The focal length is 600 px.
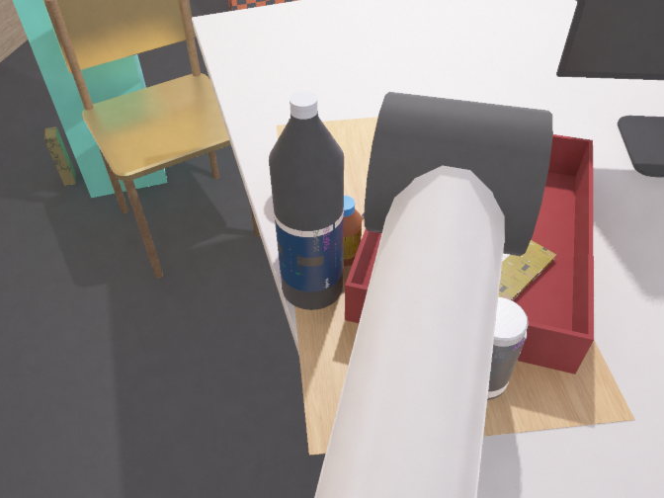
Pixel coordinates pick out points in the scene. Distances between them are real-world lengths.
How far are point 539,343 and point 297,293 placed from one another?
1.025ft

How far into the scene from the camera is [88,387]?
68.56 inches

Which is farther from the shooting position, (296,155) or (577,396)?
(577,396)

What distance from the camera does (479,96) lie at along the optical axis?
119.8 centimetres

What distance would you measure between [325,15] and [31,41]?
1009mm

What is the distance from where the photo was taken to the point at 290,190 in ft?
2.22

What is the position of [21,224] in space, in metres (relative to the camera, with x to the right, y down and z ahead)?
(-1.172, -0.092, 2.218)

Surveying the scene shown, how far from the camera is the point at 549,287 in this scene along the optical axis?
856 mm

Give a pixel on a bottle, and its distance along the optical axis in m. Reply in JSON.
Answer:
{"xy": [308, 207], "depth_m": 0.692}

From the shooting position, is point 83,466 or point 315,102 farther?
point 83,466

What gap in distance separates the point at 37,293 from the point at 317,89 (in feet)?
4.34

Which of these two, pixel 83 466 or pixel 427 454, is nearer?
pixel 427 454

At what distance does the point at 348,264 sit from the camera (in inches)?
34.90

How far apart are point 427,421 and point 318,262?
56.4cm

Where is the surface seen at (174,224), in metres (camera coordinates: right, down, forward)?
(-0.588, -0.091, 2.212)

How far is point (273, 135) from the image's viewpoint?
1.11 metres

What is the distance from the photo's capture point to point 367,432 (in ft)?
0.67

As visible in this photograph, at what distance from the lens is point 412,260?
9.62 inches
